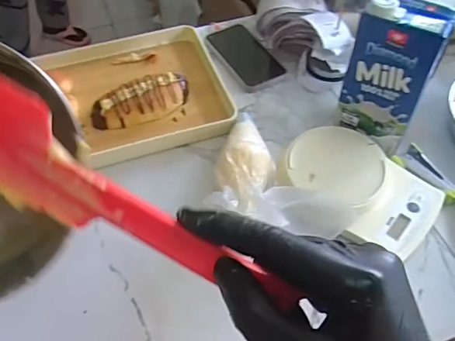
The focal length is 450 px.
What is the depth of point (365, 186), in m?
0.529
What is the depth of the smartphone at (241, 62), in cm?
72.2
